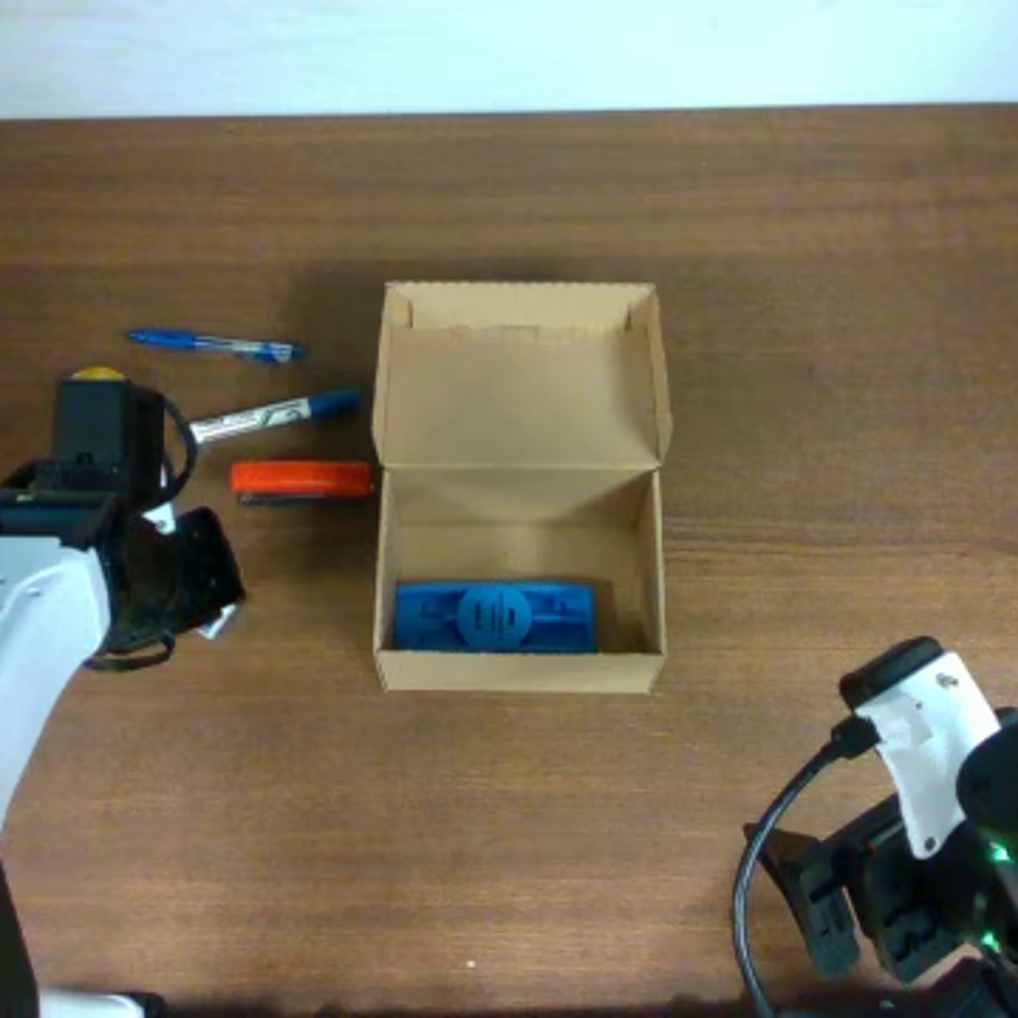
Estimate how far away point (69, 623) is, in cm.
57.8
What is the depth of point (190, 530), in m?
0.801
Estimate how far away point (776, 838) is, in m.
0.590
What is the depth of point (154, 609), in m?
0.739
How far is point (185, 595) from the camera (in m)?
0.777
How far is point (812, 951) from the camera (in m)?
0.564
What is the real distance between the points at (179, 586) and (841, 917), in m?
0.414
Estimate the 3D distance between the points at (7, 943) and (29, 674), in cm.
11.7
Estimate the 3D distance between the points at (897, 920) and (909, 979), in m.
0.030
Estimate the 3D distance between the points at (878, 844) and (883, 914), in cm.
3.0
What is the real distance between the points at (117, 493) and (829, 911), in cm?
38.4
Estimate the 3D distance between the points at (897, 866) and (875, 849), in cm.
1.1
